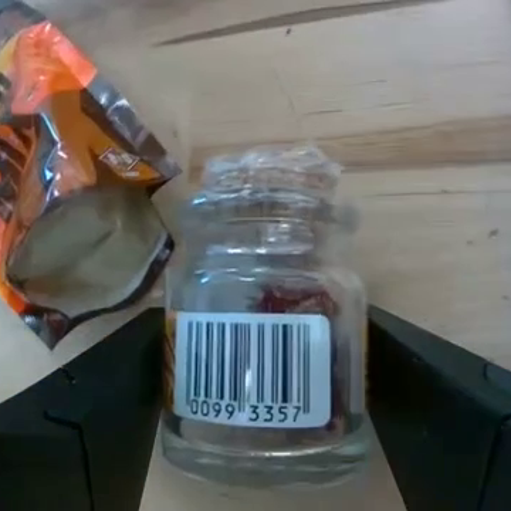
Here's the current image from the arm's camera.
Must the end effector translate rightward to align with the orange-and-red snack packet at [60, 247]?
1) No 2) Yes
1
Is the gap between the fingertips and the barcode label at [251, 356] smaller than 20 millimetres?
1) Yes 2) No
2
